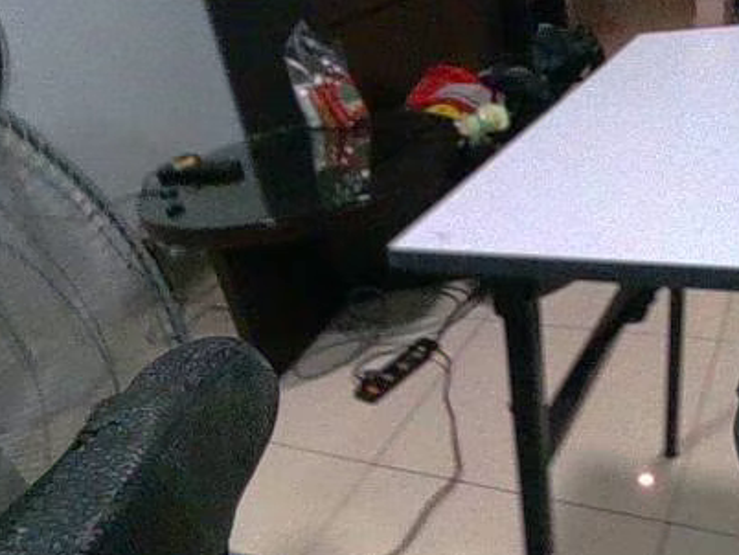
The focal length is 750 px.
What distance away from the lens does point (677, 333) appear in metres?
0.99

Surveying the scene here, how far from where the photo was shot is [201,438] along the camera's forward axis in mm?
77

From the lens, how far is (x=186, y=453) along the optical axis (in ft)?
0.24

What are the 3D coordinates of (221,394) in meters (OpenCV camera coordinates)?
(-0.016, 0.013, 0.085)

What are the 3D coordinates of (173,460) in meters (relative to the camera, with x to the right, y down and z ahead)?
(-0.018, 0.017, 0.071)

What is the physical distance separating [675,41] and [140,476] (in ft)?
3.01

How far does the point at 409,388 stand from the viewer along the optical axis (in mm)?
1399

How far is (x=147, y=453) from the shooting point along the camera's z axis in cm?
7.0

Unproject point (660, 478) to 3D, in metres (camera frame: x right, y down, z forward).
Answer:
(0.423, 0.293, 1.039)

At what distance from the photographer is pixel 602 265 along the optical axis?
0.42 m

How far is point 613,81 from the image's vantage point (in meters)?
0.78

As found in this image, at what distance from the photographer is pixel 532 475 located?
57.1cm

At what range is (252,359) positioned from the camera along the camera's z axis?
0.10 meters
